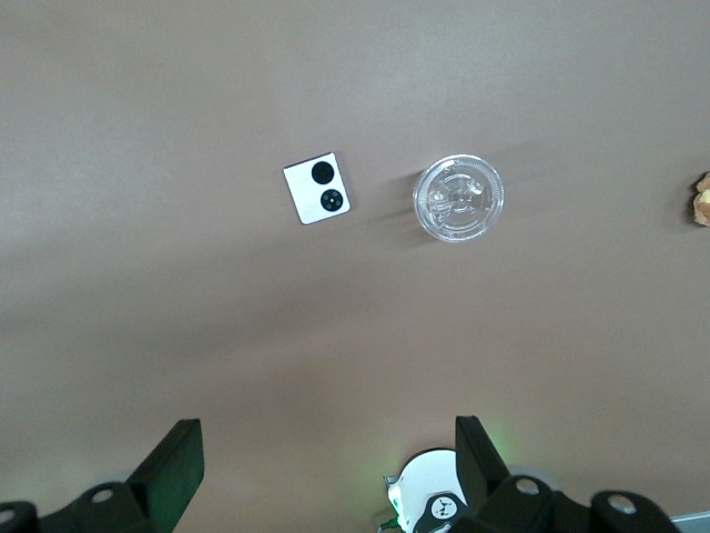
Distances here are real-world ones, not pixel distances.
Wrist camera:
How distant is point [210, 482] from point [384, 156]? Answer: 64.3 centimetres
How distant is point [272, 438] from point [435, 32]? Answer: 67.1 centimetres
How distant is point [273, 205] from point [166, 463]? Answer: 52.7 centimetres
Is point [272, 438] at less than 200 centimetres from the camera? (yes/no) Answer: Yes
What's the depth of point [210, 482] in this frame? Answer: 76.7 centimetres
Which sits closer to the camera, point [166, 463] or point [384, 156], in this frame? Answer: Point [166, 463]
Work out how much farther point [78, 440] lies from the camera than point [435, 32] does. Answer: 19.6 centimetres
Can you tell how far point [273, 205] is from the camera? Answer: 62.3 centimetres
